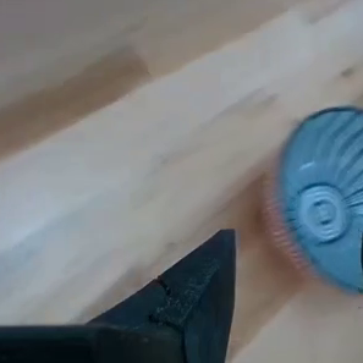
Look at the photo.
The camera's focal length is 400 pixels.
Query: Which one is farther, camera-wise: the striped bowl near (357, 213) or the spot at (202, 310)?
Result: the striped bowl near (357, 213)
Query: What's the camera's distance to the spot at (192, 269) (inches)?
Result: 3.2 in
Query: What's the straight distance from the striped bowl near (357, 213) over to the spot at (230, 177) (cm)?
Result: 10.1 cm
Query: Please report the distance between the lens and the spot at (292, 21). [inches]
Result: 13.2 in
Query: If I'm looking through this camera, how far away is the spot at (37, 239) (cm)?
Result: 24.5 cm
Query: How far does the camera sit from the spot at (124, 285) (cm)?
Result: 24.7 cm
